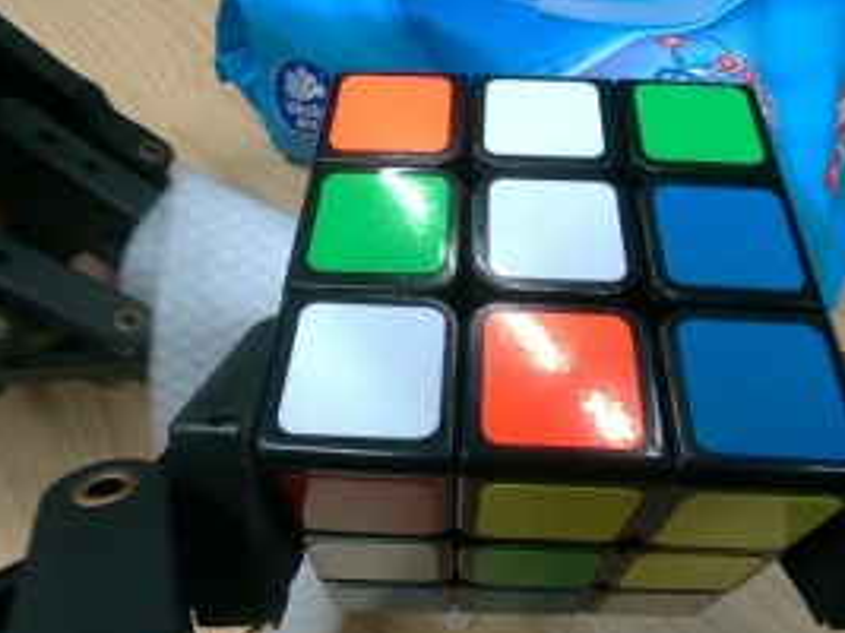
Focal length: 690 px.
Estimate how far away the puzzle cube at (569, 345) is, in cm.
6.0
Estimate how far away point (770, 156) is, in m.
0.074
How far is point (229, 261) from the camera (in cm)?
13.0
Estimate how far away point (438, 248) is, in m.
0.066
